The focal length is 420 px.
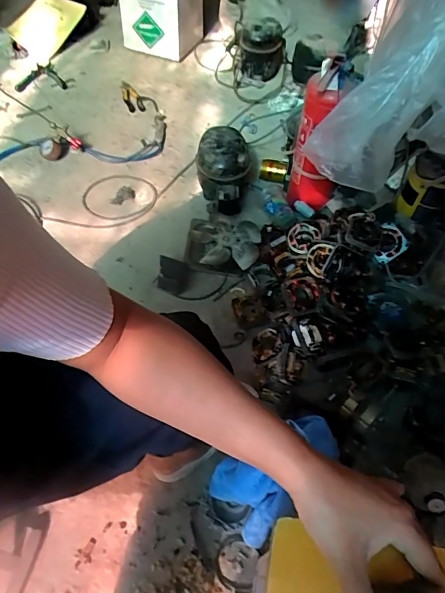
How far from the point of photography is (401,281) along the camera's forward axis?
1.09 meters

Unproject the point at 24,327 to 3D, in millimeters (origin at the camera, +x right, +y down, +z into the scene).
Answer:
(-132, 21, 290)

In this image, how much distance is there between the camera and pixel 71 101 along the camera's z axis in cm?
151.6

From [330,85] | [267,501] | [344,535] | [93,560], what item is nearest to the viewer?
[344,535]

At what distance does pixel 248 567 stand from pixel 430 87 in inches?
31.77

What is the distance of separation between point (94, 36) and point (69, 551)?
1.72 metres

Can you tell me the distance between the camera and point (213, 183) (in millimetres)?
1135

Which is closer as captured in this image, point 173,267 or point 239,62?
point 173,267

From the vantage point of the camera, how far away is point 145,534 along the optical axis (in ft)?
2.53

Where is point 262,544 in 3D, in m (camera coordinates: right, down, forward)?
(0.065, 0.404, 0.691)

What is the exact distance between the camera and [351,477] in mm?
337

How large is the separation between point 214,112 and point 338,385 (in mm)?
1014

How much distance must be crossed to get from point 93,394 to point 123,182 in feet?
3.11

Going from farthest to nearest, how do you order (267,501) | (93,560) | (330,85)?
(330,85) → (93,560) → (267,501)

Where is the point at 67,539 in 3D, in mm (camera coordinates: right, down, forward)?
(-274, 429, 763)

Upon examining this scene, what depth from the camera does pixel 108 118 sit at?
1.48 m

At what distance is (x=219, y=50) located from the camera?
5.415 ft

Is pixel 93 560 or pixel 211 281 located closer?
pixel 93 560

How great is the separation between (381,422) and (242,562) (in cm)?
39.0

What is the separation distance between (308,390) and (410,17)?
678mm

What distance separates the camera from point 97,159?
1.31m

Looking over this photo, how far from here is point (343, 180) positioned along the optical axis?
2.178 ft

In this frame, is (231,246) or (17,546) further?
(231,246)
